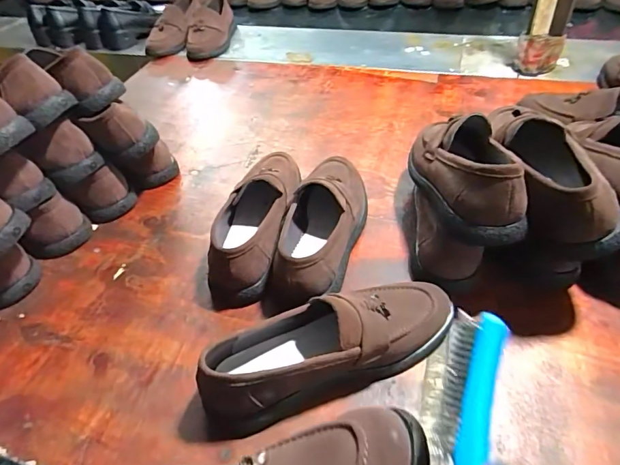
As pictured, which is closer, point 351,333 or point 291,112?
point 351,333

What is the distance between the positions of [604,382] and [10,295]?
0.683m

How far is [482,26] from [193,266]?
114.6cm

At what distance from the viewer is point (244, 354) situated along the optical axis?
441mm

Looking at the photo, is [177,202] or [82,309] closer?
[82,309]

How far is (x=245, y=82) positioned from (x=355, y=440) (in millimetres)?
838

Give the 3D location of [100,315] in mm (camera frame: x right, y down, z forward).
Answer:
(-258, 102, 512)

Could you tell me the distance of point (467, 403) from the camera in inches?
8.57

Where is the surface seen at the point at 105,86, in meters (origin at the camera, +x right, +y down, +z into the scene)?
(-0.285, -0.204, 0.581)

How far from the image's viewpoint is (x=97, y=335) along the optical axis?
0.489 m

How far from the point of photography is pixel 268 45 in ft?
3.517

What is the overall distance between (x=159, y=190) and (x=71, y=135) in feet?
0.510

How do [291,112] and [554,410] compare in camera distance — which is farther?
[291,112]

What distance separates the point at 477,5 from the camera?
1.212 meters

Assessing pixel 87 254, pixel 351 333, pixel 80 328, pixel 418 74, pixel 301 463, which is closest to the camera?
pixel 301 463

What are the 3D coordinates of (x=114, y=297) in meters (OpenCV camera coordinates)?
(-0.249, 0.083, 0.532)

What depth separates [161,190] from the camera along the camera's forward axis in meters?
0.681

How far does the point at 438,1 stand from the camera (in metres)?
1.254

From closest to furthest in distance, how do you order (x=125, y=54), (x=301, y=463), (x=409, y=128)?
1. (x=301, y=463)
2. (x=409, y=128)
3. (x=125, y=54)

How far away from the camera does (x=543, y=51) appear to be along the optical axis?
32.63 inches

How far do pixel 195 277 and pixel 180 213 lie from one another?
0.141 metres

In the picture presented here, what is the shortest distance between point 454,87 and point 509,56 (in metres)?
0.180

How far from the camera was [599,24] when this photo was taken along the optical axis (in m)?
1.179
